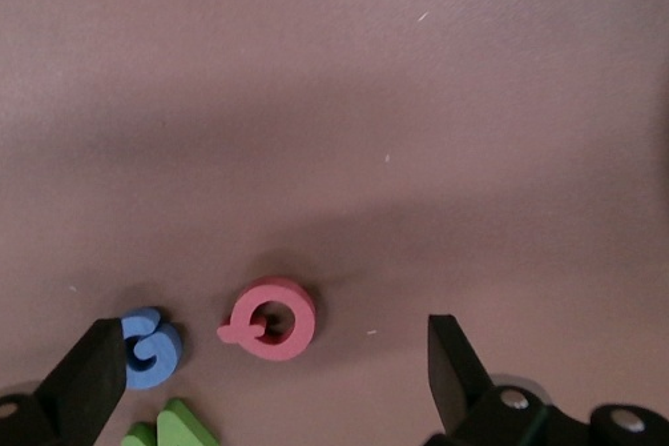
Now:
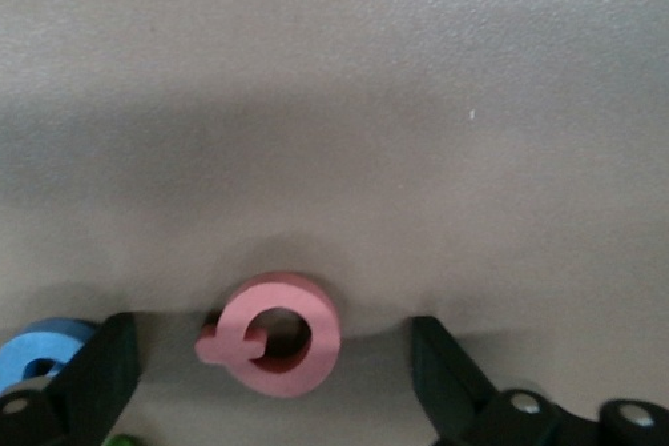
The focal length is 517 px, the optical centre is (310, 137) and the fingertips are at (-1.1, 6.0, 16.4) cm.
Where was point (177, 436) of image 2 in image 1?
[213, 393]
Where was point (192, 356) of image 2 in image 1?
[216, 338]
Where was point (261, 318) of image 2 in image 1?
[260, 308]
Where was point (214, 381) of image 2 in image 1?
[234, 353]
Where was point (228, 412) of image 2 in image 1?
[246, 373]
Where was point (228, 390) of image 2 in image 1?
[244, 358]
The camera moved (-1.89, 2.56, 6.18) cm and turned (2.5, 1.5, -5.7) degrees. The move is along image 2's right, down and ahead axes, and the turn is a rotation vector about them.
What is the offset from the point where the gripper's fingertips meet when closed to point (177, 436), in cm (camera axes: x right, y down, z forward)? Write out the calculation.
Match in image 1: (213, 393)
Lens distortion: small
Corrected for the turn = (213, 393) rotated by (-2.5, -1.5, 5.7) degrees = (170, 411)
Disparity in y = 411 − 436 = -25 px
Pixels from centre = 411 − 137 = 274 px
Depth = (focal length × move down − pixels from centre × move ahead) / disparity = (517 × 2.56 − 274 × 6.18) / (-25) = (1323.52 − 1693.32) / (-25) = -369.8 / (-25) = 14.8 cm
Right of the camera = (x − centre x) × depth / focal length = (177 − 310) × 14.8 / 517 = -3.8 cm
Down from the camera = (y − centre y) × depth / focal length = (436 − 137) × 14.8 / 517 = 8.6 cm
From the fingertips = (right, down, depth) − fingertips = (-3.8, 8.6, 14.8) − (-1.1, 6.0, 16.4) = (-2.7, 2.6, -1.6) cm
Between the fingers? no
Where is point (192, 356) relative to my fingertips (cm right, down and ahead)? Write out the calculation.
Match in image 1: (216, 338)
Lens distortion: small, but the shift is too small to rely on once the turn is undone
Estimated depth ≈ 14.5 cm
Right of the camera = (x − centre x) × depth / focal length = (192 − 310) × 14.5 / 517 = -3.3 cm
Down from the camera = (y − centre y) × depth / focal length = (356 − 137) × 14.5 / 517 = 6.1 cm
From the fingertips = (right, down, depth) − fingertips = (-3.3, 6.1, 14.5) − (-1.1, 6.0, 16.4) = (-2.2, 0.1, -1.9) cm
Between the fingers? maybe
